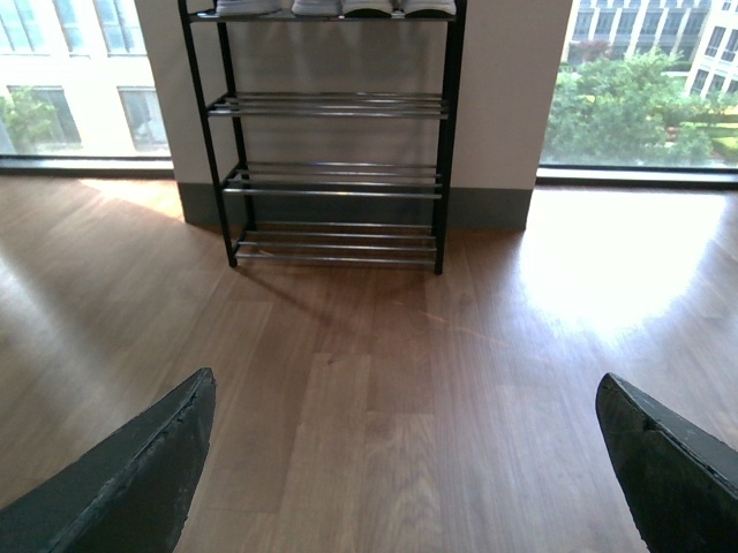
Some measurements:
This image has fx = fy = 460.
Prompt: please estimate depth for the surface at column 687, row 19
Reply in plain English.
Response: About 1.26 m.

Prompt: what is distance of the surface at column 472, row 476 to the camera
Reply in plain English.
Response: 0.63 m from the camera.

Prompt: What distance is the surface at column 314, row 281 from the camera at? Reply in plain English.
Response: It's 1.04 m away.

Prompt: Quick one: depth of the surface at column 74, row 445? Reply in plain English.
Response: The surface at column 74, row 445 sits about 0.67 m away.

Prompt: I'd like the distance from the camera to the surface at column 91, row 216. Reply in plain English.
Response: Roughly 1.31 m from the viewpoint.

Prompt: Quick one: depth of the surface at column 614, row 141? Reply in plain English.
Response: 1.44 m, roughly.

